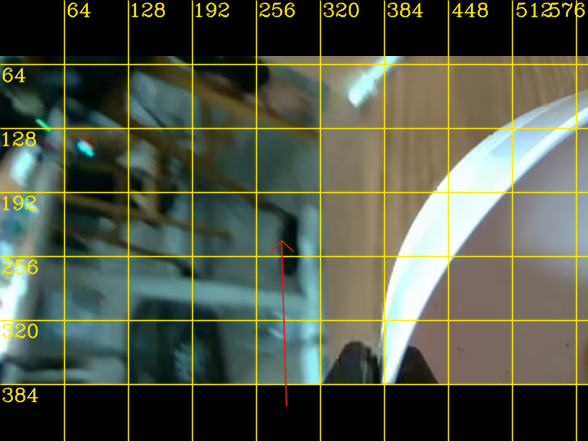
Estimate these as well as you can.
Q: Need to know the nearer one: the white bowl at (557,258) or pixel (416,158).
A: The white bowl at (557,258), I think.
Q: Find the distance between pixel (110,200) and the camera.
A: Somewhere near 2.4 metres.
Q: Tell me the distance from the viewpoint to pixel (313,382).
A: The depth is 1.7 metres.
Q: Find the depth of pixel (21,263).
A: The camera is 1.2 metres from pixel (21,263).
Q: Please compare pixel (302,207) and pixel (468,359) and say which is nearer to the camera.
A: I'd say pixel (468,359).
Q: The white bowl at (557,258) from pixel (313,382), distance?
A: About 1.6 metres, straight-line.
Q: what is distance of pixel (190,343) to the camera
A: 2.2 metres or so.
